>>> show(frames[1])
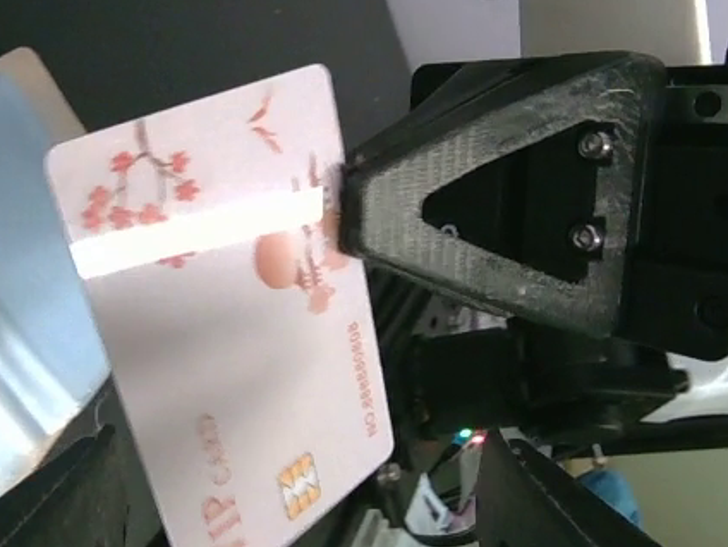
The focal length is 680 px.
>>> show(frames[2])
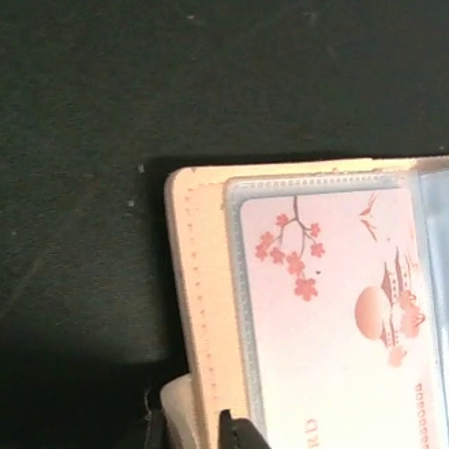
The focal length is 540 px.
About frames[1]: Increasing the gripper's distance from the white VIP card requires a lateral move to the right.
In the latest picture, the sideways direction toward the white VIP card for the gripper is right.
